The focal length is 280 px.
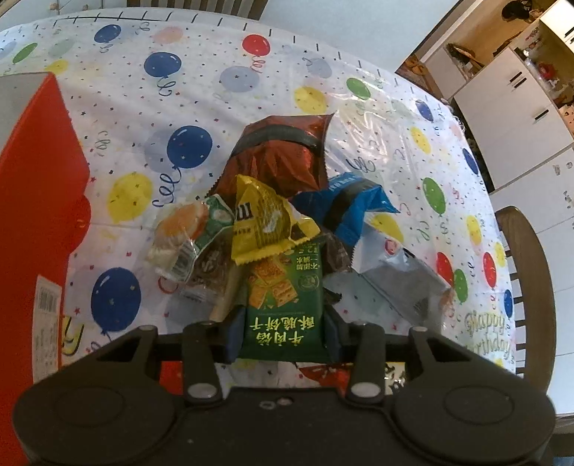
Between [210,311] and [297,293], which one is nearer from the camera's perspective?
[297,293]

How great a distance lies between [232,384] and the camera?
0.543 feet

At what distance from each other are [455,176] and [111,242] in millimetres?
431

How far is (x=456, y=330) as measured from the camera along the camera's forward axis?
0.831ft

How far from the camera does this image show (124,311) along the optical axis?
156mm

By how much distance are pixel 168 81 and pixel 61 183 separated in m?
0.164

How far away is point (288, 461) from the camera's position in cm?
3.8

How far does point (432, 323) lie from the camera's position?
0.654 ft

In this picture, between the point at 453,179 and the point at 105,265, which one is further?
the point at 453,179

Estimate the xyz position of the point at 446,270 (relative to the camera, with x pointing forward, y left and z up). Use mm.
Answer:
(277, -182, -41)

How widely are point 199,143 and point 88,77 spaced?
0.166 metres

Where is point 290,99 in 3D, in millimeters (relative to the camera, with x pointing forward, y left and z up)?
(281, -4, 147)

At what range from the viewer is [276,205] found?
0.174 metres

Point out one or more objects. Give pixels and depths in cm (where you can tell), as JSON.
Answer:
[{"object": "brown foil bag", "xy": [284, 153], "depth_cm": 16.9}, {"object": "red box", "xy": [35, 201]}, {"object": "clear-wrapped bun", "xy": [183, 235]}, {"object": "silver bag", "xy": [399, 276], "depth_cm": 20.7}, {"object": "yellow sachet", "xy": [267, 220], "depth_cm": 17.1}, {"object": "blue bag", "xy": [347, 209], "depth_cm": 20.3}]

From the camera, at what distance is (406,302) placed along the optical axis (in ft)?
0.717

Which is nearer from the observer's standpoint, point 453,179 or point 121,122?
point 121,122

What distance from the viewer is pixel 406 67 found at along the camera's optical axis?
2105mm

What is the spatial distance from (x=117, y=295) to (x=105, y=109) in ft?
0.572
